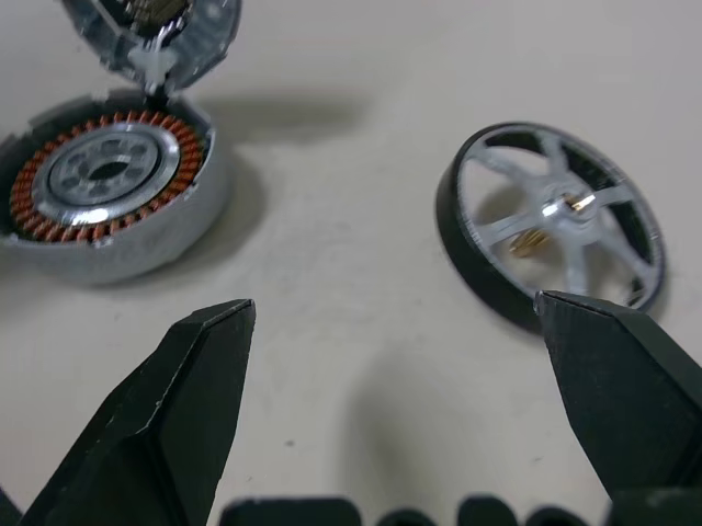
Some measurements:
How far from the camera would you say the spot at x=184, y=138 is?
191 millimetres.

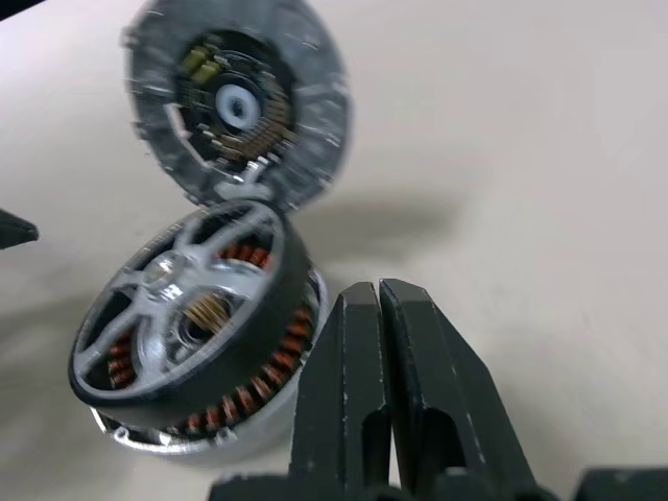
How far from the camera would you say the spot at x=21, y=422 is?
177 millimetres.

